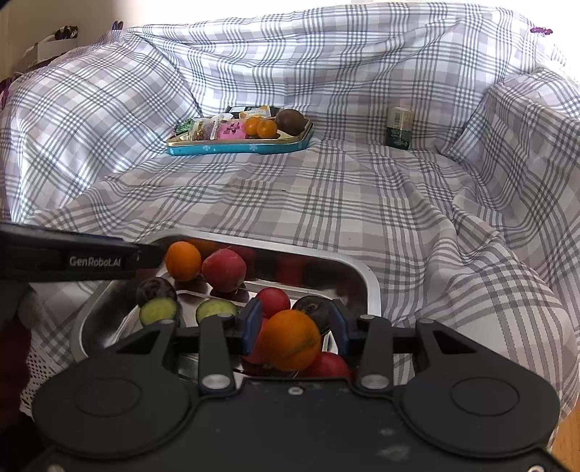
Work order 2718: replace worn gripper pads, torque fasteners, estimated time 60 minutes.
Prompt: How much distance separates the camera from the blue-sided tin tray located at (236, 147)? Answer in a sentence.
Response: The distance from the camera to the blue-sided tin tray located at (236, 147) is 0.484 m.

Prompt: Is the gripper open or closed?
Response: The gripper is open.

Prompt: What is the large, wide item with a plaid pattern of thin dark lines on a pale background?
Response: It is a checked cloth.

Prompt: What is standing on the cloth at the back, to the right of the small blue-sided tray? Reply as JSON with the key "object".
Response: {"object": "can"}

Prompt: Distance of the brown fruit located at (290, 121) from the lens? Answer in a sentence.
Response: Relative to the camera, the brown fruit located at (290, 121) sits at a depth of 0.500 m.

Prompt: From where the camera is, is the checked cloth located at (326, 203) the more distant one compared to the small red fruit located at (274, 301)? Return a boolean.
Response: true

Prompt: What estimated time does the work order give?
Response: The work order gives an estimated time of 60 minutes.

